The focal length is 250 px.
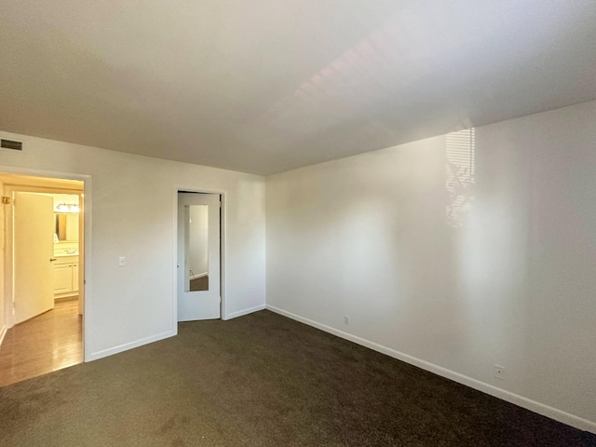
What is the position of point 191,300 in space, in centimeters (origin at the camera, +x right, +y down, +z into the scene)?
(-183, 132, 432)

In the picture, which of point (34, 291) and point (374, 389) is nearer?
point (374, 389)

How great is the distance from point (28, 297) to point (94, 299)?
2575 mm

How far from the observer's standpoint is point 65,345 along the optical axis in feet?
11.4

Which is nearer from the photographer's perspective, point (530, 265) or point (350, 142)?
point (530, 265)

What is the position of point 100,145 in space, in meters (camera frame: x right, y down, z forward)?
(-2.42, -0.95, 3.08)

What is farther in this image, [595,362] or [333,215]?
[333,215]

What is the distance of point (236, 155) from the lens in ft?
11.6

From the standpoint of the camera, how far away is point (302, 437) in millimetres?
1929

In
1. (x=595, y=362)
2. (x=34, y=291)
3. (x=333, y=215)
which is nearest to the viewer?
(x=595, y=362)

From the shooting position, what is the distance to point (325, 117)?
2314mm

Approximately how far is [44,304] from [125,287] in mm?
2968

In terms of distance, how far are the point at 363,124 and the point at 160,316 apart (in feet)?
12.2

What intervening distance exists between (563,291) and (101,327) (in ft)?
15.8

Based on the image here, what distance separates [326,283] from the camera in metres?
3.94

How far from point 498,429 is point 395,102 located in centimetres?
274

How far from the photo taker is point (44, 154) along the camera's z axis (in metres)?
2.81

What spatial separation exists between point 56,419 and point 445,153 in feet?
14.4

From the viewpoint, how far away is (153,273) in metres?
3.62

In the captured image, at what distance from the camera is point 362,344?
3.44 m

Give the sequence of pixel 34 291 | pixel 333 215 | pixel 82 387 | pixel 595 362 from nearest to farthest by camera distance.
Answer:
pixel 595 362 < pixel 82 387 < pixel 333 215 < pixel 34 291

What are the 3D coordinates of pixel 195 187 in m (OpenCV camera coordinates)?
(-1.66, -0.58, 4.05)

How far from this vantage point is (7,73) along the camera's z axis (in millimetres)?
1614
